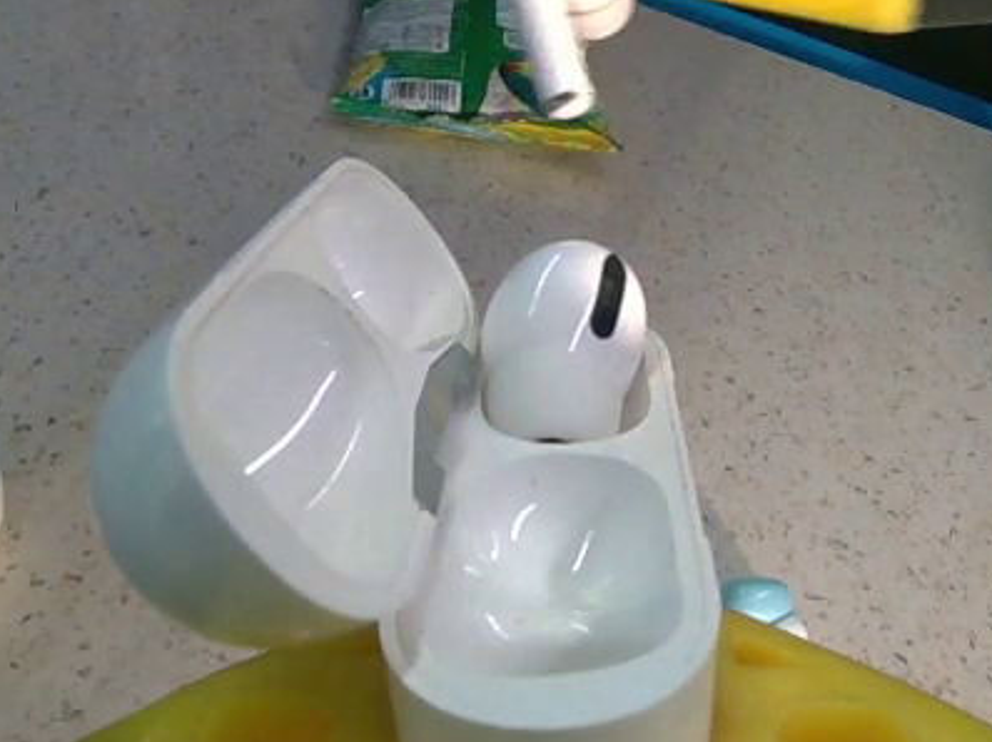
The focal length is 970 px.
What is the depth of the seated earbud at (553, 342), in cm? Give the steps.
Real size ≈ 1.5 cm
Edge pixels: (479, 342), (646, 342)
Size in pixels = 646 - 479 = 167 px
Distance = focal length · real size / size in pixels = 970 · 1.5 / 167 = 8.7 cm
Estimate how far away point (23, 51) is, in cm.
43.7
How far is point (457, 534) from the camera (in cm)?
6.4
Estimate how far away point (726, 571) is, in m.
0.30
